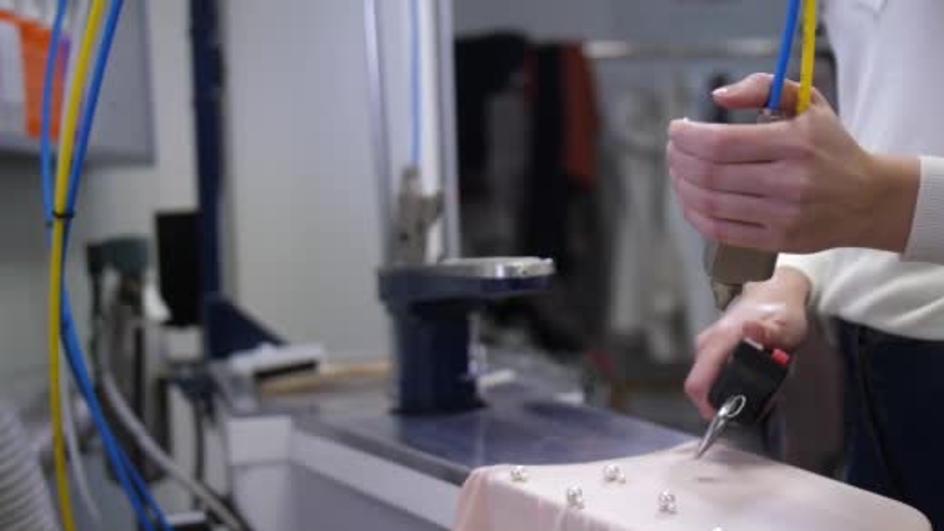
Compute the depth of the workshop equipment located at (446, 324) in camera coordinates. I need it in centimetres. The depth is 130.2 centimetres.
